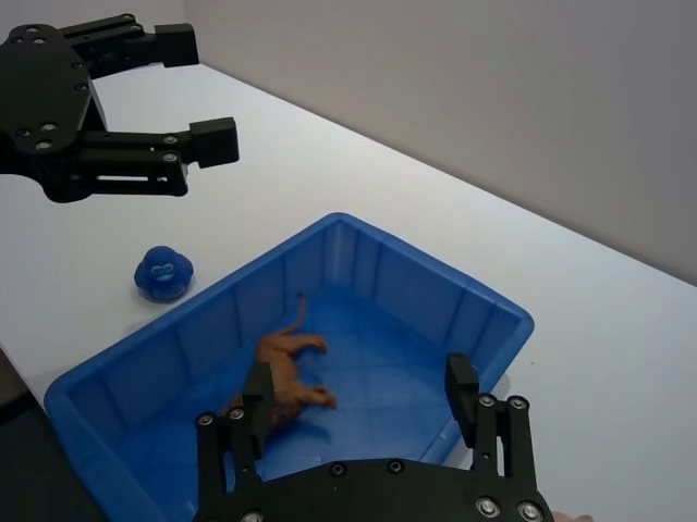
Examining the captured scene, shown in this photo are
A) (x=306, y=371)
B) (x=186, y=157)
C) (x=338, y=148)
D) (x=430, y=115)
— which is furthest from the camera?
(x=338, y=148)

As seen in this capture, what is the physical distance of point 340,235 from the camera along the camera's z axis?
14.19 inches

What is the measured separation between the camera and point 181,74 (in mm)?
761

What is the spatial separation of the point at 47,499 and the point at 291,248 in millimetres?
899

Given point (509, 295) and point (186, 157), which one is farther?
point (509, 295)

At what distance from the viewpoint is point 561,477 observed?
0.278m

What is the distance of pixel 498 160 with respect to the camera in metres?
0.532

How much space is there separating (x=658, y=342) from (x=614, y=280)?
3.17 inches

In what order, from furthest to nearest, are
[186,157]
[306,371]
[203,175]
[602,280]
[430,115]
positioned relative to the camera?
[430,115] → [203,175] → [602,280] → [306,371] → [186,157]

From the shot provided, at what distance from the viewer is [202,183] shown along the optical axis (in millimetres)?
506

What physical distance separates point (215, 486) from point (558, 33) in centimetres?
49.4

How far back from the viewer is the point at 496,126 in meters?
0.514

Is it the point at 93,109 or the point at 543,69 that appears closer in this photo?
the point at 93,109

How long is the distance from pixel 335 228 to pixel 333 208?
0.456ft

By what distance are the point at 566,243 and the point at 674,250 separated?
105 mm

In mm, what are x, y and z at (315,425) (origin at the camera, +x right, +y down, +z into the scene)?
(-21, 110, 287)

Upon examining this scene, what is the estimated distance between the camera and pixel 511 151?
0.515m

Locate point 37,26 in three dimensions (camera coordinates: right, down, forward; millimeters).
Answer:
(-138, -105, 191)

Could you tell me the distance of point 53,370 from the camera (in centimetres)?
30.7

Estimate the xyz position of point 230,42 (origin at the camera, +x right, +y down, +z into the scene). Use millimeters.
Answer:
(-204, -384, 747)

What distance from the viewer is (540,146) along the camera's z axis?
0.491 meters

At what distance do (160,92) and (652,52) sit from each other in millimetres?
661

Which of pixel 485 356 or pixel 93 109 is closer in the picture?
pixel 93 109
